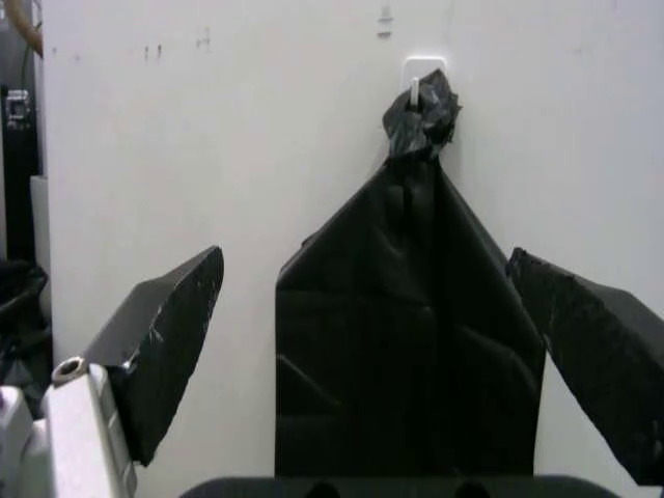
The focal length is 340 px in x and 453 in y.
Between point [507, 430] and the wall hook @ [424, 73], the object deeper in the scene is the wall hook @ [424, 73].
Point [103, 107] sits 620 mm from the camera.
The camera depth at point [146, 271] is 599 mm.
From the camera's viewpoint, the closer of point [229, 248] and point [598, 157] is point [598, 157].
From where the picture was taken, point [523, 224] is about 348 mm away.
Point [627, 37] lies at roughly 304 mm from the camera.
